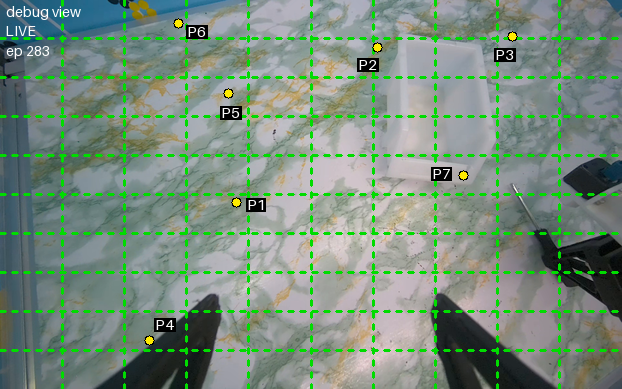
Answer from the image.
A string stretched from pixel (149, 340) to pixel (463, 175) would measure 43.6 cm.
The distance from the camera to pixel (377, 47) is 39.4 cm.
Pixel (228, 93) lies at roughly 34.6 cm from the camera.
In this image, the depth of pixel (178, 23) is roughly 37.5 cm.
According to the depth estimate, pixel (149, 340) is 25.3 cm from the camera.
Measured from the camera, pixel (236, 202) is 30.3 cm away.
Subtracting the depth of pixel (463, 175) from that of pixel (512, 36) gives 12.9 cm.
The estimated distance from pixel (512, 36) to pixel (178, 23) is 62.8 cm.
